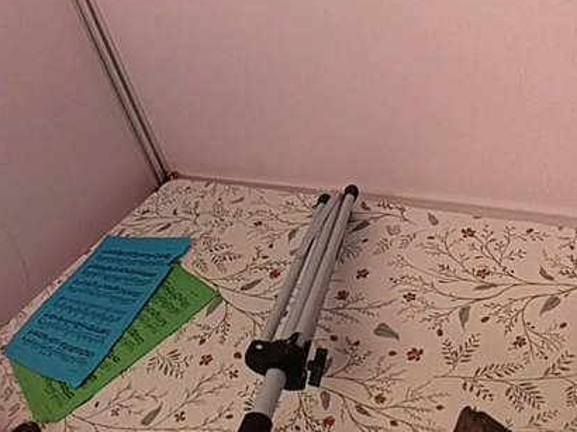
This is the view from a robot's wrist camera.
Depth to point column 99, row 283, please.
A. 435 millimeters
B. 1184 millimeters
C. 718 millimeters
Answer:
C
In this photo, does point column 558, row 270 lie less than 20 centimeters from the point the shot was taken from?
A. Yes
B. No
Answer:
B
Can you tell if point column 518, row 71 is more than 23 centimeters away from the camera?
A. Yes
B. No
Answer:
A
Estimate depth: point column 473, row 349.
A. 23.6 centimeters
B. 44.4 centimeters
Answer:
B
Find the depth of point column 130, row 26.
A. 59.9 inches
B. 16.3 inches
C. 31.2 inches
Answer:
C
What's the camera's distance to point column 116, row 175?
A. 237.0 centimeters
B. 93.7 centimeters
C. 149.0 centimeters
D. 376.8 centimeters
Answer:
B
